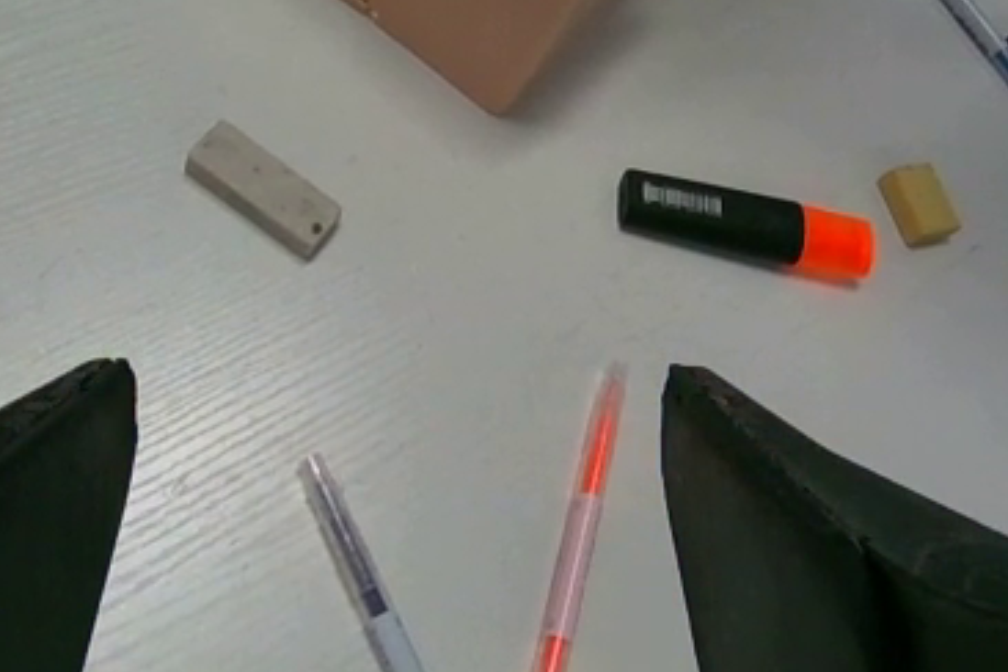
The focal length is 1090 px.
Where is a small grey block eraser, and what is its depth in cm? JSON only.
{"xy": [227, 161], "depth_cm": 37.3}
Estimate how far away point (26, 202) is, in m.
0.358
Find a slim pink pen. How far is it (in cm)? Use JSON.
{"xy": [601, 433], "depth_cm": 37.6}
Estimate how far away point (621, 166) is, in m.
0.434
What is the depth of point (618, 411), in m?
0.384
